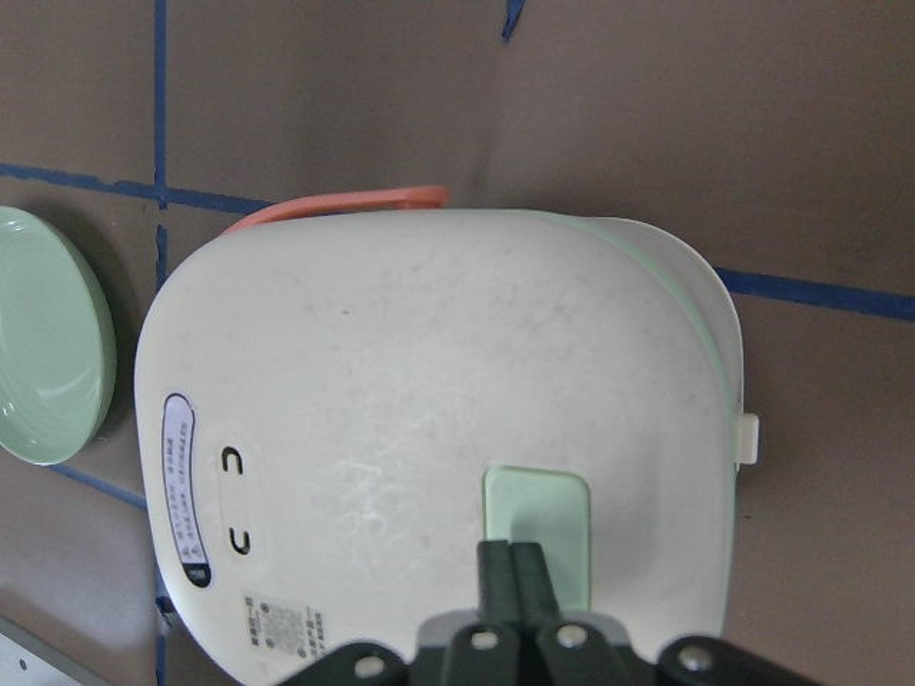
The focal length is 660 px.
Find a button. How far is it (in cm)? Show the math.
Pixel: (543, 508)
Edge pixels: (485, 538), (591, 538)
Span in the image = 591 - 485 = 106 px
True span ~ 2.6 cm
Depth = focal length * true span / span in the image = 660 * 2.6 / 106 = 16.2 cm
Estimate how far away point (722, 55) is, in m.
0.286
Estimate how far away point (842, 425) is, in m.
0.289
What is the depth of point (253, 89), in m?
0.400
